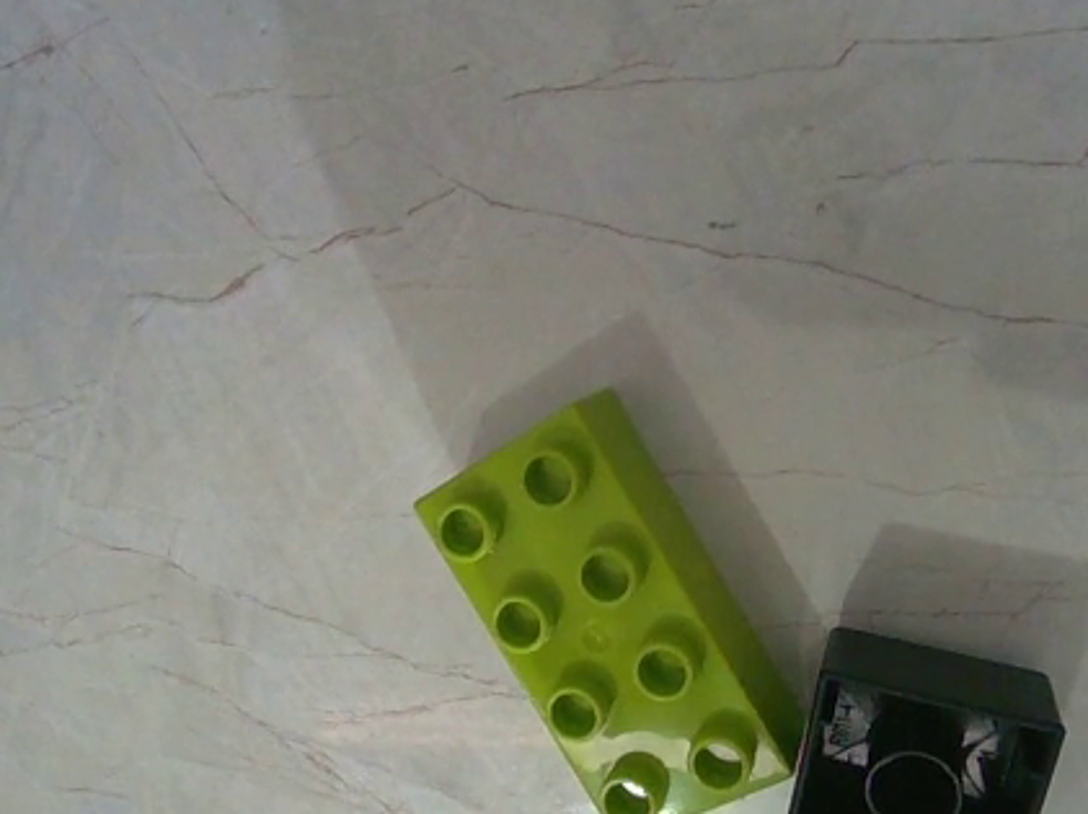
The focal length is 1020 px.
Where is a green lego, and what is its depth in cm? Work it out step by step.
Pixel: (567, 543)
Edge pixels: (509, 441), (722, 802)
Size in pixels = sqrt((722 - 509)^2 + (802 - 441)^2) = 419 px
True size ≈ 6.3 cm
Depth = focal length * true size / size in pixels = 1020 * 6.3 / 419 = 15.3 cm
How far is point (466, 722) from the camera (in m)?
0.187
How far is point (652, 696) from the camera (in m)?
0.148
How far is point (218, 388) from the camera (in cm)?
18.6
